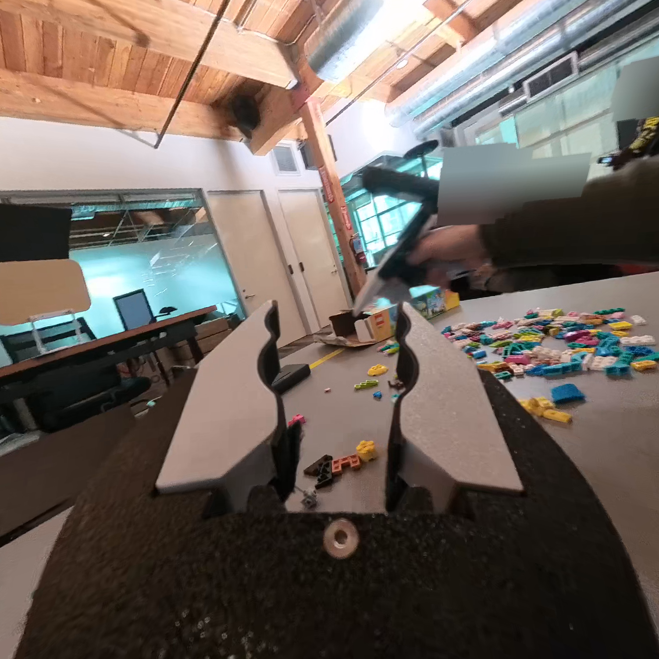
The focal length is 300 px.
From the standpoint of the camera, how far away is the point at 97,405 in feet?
6.211

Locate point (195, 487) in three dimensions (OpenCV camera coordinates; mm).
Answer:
(-28, 33, 62)

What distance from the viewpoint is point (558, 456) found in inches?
2.58

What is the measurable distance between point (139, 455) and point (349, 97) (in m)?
5.341

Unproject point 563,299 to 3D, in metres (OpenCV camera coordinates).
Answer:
(0.412, -0.053, 0.509)

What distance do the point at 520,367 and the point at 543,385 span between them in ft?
0.129

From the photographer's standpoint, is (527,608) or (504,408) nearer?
(527,608)

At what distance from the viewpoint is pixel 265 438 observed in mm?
70

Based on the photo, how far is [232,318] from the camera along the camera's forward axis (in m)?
4.324

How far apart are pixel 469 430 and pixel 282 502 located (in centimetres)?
20.9

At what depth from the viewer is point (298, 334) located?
4.921 meters

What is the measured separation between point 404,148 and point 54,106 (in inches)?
176.66

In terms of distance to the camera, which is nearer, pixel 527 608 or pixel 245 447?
pixel 527 608

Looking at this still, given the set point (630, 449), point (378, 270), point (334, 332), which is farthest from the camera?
point (334, 332)

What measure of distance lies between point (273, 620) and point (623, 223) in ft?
1.109

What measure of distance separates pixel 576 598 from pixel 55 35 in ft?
14.138

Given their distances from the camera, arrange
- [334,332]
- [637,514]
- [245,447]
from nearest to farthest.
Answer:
[245,447] → [637,514] → [334,332]

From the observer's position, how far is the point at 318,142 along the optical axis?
365.5 centimetres

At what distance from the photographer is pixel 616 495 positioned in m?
0.156

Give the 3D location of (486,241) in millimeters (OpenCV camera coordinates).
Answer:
(166, -93, 309)

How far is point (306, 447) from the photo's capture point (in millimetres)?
304

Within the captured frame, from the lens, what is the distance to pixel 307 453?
0.292 m

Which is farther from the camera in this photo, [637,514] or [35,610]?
[637,514]
